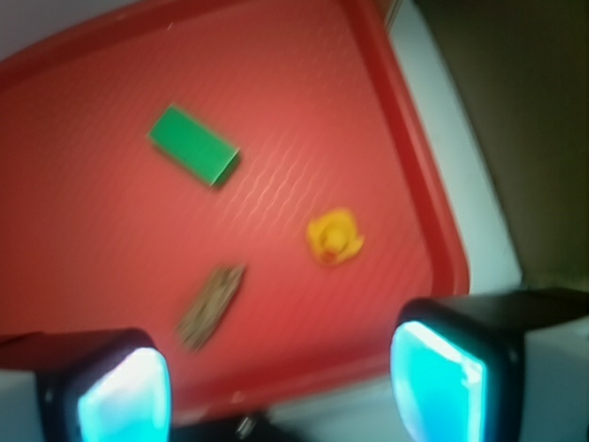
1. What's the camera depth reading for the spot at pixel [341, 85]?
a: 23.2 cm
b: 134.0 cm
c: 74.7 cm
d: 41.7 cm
a
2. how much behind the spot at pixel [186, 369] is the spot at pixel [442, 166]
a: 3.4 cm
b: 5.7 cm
a
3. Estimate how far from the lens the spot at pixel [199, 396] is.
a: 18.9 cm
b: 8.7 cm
a
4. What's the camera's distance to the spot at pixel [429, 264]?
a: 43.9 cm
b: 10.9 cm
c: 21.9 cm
c
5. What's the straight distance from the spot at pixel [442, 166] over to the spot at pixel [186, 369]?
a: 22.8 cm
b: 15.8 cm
a
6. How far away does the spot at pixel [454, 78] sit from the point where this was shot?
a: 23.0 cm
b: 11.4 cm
a
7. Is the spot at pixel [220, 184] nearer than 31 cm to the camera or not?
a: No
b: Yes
b
